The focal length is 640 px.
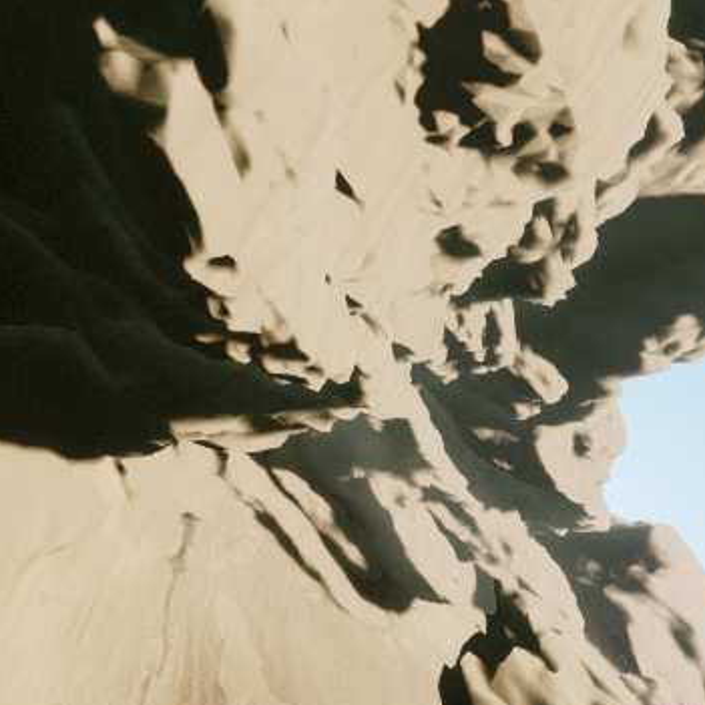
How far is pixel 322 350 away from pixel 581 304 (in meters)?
40.3

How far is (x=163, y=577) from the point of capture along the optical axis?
30.3 metres

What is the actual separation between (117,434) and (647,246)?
36352mm

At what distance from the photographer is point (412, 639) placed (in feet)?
134

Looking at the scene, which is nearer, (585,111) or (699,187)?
(585,111)

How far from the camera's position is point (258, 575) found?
35.2m

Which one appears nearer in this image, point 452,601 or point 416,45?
point 416,45

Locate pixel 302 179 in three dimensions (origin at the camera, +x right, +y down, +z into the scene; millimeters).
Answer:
(-826, -2749, 10200)

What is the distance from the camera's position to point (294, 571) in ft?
124

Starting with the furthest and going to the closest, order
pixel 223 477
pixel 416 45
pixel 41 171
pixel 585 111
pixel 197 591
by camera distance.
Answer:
1. pixel 223 477
2. pixel 197 591
3. pixel 585 111
4. pixel 416 45
5. pixel 41 171

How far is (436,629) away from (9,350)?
36.6 meters

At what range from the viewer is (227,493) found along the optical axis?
3792 centimetres

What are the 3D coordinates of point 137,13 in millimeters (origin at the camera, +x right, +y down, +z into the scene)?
(-2968, -4655, 8644)

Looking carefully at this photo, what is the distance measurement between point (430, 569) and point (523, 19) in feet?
109

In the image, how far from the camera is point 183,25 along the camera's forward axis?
8866mm

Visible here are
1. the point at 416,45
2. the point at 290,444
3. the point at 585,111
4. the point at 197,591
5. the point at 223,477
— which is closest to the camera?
the point at 416,45

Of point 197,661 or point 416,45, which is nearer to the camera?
point 416,45

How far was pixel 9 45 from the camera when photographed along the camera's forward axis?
8462 millimetres

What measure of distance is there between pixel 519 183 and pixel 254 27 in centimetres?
1517

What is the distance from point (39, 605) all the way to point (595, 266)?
131ft

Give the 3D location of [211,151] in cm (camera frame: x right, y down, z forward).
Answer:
(-182, -257, 814)

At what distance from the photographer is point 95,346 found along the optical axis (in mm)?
17155

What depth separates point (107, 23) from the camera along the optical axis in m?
8.16
